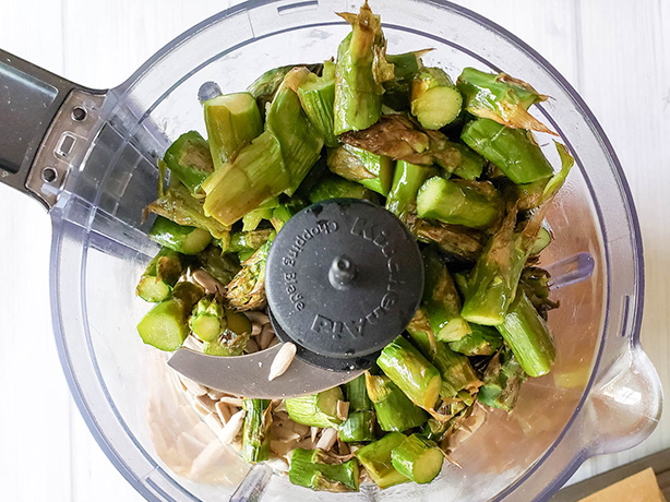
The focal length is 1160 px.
Check if the spot at pixel x=355, y=82 is closer to camera than the spot at pixel x=594, y=389. (yes/no) Yes
Estimate depth: the asparagus piece @ x=500, y=98. Reply in plain English. Maybe 34.3 centimetres.
Depth check: is the spot at pixel x=20, y=417 in front of the metal blade @ x=255, y=373 from the camera's point of view? (yes/no) No
Quick check: how far is the metal blade @ x=255, y=373 from the asparagus piece @ x=500, y=98? Reply in plain English. Just about 11.3 centimetres.
Could you estimate how far the spot at pixel x=479, y=366 is from the camera? Reply in plain English. The spot at pixel x=479, y=366 sits about 38.0 centimetres away.
How far apart are the spot at pixel x=594, y=389 and the spot at pixel x=20, y=417 in real space, point to point? Reply in plain English. That's roughly 22.7 centimetres.
